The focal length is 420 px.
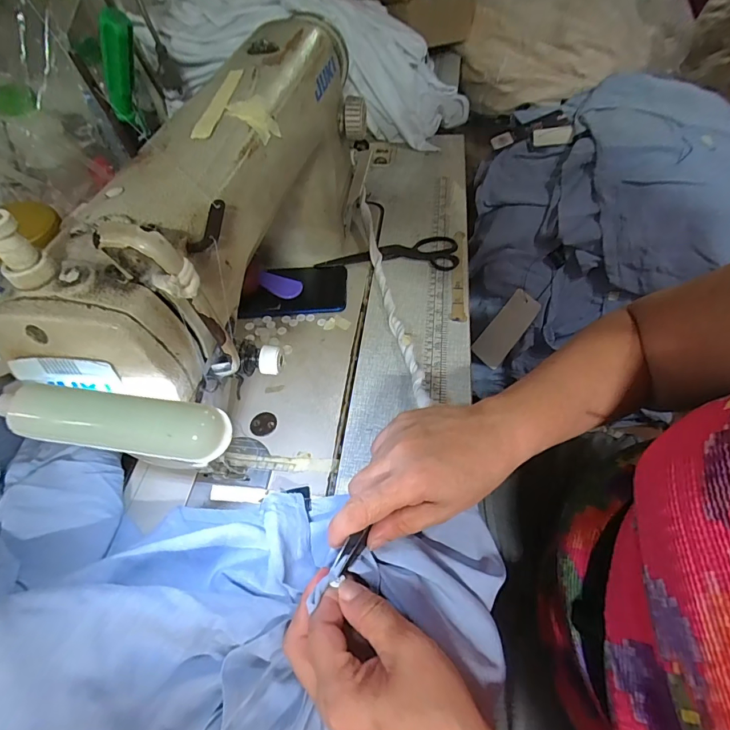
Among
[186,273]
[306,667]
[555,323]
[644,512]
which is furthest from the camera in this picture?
[555,323]

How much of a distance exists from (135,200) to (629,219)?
57.6 centimetres

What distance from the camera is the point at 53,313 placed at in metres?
0.176

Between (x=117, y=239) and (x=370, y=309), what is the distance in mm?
322

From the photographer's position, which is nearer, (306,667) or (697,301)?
(306,667)

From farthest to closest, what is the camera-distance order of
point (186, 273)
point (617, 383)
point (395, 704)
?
point (617, 383) > point (395, 704) > point (186, 273)

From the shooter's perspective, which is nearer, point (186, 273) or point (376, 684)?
point (186, 273)

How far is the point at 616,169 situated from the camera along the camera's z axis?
565mm

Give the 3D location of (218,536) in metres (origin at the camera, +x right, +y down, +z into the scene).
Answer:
(-0.105, 0.123, 0.302)

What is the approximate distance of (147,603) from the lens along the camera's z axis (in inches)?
9.71

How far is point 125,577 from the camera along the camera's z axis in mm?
282

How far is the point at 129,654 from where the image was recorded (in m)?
0.246

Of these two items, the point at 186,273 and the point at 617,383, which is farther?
the point at 617,383

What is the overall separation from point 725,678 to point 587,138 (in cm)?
64.7

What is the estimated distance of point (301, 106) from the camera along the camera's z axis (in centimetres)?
36.0

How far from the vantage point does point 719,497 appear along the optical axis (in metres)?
0.217

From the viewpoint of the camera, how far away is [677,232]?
0.533 m

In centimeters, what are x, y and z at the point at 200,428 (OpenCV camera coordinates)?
(-6.4, 2.5, 16.4)

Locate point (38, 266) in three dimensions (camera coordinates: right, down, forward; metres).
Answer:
(-0.138, -0.042, 0.178)

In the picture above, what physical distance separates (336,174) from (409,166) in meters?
0.240

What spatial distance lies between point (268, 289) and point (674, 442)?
0.398 m

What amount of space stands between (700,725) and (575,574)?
130 mm

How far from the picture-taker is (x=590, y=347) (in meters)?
0.335
